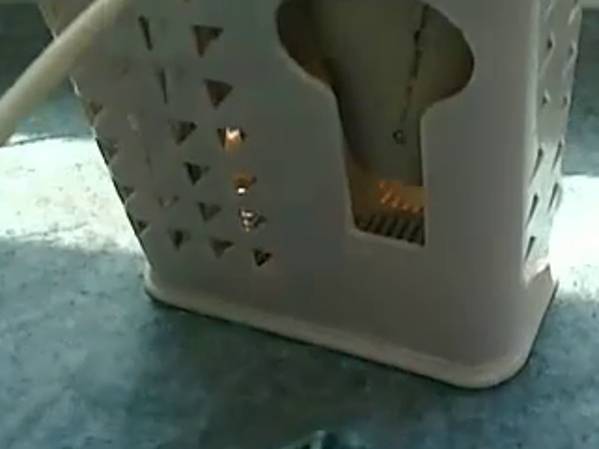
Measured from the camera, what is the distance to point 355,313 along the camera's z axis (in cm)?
26.7

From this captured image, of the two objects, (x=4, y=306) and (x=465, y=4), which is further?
(x=4, y=306)

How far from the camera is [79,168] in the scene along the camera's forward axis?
0.382m

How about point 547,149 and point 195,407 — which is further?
point 195,407

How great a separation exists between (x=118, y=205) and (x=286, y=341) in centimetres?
10.9

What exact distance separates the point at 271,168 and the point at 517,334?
92 mm

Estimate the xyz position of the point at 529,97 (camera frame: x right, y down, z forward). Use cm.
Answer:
(5.3, -2.9, 19.2)

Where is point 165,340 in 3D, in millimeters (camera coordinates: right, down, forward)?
(-46, 40, 296)

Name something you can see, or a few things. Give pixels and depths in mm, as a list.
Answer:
- basket (336,166): 227 mm

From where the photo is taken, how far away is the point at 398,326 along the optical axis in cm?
26.2

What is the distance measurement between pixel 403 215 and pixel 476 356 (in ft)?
0.184

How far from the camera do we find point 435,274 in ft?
0.780

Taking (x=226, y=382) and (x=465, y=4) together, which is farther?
(x=226, y=382)

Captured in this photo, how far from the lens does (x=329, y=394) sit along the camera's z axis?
0.268 metres

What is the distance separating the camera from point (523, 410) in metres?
0.252

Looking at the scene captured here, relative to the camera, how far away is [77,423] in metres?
0.273

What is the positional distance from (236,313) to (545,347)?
0.106 metres

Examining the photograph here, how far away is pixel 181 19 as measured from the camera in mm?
217
